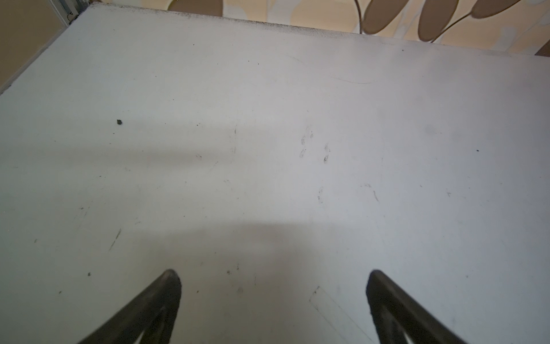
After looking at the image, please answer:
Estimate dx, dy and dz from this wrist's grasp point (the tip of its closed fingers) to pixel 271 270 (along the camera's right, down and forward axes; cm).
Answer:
(-0.1, 1.6, 4.4)

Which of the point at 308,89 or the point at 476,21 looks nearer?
the point at 308,89

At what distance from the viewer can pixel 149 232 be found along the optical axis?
0.463 ft

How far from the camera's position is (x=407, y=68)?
31.9cm

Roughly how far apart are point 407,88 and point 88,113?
1.314 ft

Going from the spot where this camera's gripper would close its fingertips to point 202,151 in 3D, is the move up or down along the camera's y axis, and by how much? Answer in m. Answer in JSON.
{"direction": "up", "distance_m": 0.069}

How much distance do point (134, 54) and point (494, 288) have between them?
43.3 centimetres

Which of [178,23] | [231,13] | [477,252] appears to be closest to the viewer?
[477,252]

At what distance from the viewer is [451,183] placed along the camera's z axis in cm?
20.2

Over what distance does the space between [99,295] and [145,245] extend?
0.034 meters

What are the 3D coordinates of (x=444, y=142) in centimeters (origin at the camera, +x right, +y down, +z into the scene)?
(20.7, -3.3, 23.3)

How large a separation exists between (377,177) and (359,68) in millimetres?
191

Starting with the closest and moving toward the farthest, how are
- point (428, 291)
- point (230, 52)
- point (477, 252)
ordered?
point (428, 291) < point (477, 252) < point (230, 52)

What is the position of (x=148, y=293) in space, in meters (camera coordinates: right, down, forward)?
(-0.050, 0.044, 0.075)

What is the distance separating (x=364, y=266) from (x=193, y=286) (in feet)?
0.412

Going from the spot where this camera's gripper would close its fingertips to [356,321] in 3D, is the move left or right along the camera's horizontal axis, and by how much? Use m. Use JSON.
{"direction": "right", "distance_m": 0.056}

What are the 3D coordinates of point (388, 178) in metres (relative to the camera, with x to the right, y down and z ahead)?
(0.115, 0.006, 0.194)

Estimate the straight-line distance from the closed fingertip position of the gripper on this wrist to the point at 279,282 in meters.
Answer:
0.047

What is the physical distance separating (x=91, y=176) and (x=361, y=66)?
0.361 metres

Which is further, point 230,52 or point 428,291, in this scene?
point 230,52

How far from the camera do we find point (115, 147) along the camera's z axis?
6.84 inches

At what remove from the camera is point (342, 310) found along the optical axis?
13.1 centimetres

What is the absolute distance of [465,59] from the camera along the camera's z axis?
1.197 ft

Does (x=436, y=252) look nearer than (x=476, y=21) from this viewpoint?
Yes

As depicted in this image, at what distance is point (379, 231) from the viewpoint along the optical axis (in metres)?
0.164

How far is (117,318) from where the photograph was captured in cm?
6.4

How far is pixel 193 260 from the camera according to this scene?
5.33 inches
